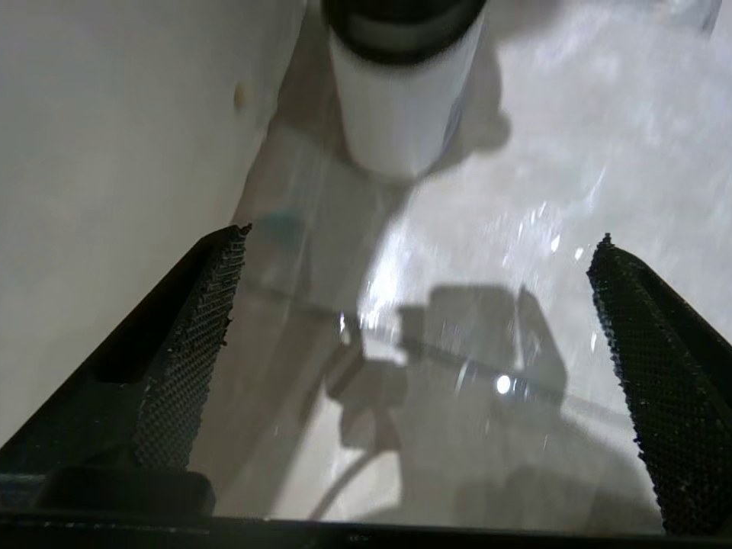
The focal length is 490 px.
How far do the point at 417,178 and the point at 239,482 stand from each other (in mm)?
199

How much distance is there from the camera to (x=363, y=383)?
0.896ft

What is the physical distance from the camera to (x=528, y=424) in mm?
262

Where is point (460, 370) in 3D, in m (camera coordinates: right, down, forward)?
(0.051, 0.052, 0.268)

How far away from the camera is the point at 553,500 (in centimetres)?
25.7

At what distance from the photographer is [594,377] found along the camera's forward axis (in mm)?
261

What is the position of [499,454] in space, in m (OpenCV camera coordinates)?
(0.072, 0.097, 0.261)

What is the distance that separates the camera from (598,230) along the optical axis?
27.2cm

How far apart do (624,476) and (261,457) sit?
0.20 metres

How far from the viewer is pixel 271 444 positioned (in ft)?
0.89

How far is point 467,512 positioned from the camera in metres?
0.26

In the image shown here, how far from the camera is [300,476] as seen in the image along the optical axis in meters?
0.27

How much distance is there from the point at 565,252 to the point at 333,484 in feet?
0.59

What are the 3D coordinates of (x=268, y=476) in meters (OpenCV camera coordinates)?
(-0.054, 0.111, 0.268)

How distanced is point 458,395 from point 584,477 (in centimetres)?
7.9

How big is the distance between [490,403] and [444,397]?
0.03 m

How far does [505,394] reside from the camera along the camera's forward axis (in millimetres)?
265

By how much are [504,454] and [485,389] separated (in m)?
0.04
